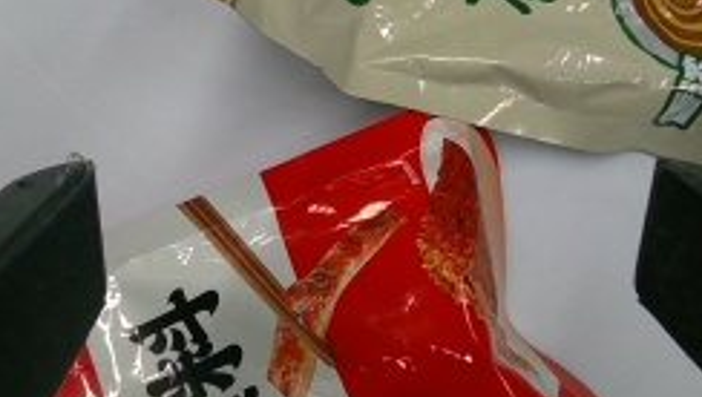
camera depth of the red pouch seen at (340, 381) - 14.8 cm
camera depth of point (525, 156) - 18.3 cm
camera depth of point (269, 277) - 15.5 cm
